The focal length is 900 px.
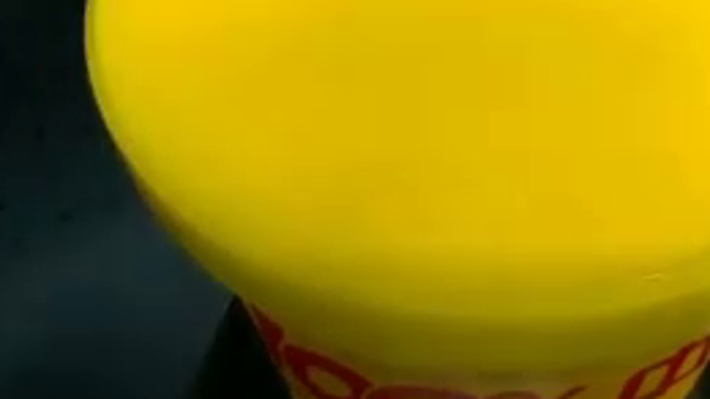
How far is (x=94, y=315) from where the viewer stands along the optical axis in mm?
417

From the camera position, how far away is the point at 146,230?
45.8cm

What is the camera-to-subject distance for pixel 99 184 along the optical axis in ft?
1.481

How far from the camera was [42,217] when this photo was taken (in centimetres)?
43.8

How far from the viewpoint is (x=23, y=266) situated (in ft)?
1.442

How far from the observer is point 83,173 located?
1.455 feet

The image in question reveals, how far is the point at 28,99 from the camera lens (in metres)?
0.410

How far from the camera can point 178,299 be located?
1.385 feet

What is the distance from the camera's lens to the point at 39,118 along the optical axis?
1.370 ft
